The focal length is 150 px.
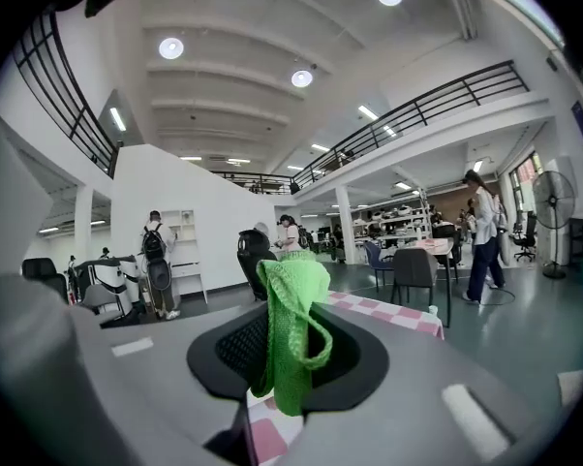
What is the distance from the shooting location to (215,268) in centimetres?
294.7

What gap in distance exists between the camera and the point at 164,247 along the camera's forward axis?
5.877ft

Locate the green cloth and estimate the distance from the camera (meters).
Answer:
[286,329], 0.079 meters

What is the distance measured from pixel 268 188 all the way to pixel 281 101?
11.369 ft

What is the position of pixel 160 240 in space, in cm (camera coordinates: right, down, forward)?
(-195.5, 11.7, 174.4)

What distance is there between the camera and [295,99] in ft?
14.153

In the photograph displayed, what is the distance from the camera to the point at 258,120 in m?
4.979

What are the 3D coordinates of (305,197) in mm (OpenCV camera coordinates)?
(533, -1366, 5435)

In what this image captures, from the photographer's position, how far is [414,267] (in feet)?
3.632

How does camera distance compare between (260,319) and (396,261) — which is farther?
(396,261)

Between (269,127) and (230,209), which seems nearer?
(230,209)

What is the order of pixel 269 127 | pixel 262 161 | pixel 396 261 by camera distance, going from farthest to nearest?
pixel 262 161 → pixel 269 127 → pixel 396 261

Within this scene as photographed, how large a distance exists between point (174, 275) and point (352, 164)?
15.412 ft

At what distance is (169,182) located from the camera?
2524 millimetres

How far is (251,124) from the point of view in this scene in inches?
201.74

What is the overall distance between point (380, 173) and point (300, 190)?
2.935m

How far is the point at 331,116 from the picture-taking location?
4115 millimetres
